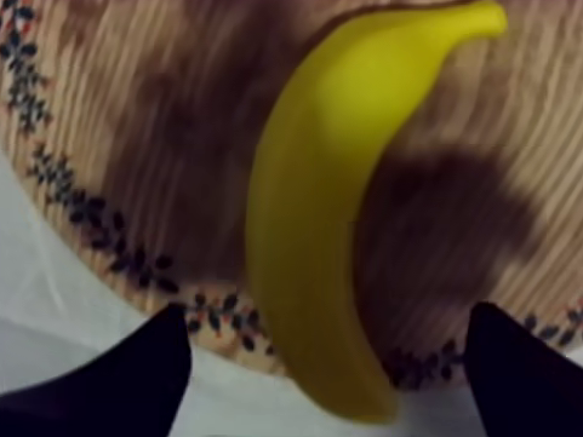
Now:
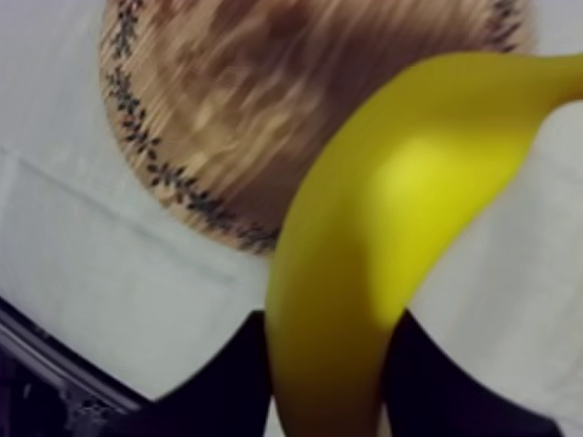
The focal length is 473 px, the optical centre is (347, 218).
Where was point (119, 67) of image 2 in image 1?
[40, 148]
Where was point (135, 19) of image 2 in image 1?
[30, 48]
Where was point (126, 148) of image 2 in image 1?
[118, 285]
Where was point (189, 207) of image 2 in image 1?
[270, 351]
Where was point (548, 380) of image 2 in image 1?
out of view
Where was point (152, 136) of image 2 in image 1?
[152, 255]
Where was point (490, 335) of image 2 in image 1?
out of view
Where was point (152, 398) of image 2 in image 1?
out of view
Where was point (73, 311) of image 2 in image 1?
out of view
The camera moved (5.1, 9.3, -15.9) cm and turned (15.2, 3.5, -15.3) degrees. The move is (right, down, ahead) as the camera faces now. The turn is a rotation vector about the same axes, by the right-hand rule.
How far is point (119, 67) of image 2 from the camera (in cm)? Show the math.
Same point in image 1: (40, 148)
Lens distortion: too large to triangulate
Depth ≈ 30.3 cm
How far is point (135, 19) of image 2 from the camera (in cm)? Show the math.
Same point in image 1: (30, 48)
Lens distortion: too large to triangulate
Depth ≈ 29.8 cm
